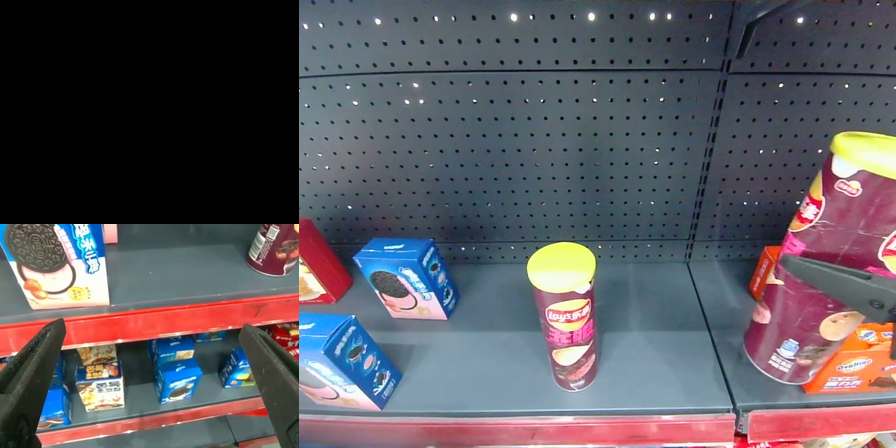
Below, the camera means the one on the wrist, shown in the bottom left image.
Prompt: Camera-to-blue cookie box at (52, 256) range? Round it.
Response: ~22 cm

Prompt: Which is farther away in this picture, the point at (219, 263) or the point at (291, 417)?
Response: the point at (219, 263)

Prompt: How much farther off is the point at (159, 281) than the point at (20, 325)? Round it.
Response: ~5 cm

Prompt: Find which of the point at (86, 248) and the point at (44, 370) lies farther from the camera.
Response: the point at (86, 248)

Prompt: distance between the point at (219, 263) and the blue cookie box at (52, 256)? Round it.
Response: ~24 cm

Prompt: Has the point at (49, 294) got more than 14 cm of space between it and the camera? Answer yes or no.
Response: yes

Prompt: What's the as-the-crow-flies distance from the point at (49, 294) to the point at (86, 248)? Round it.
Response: ~7 cm

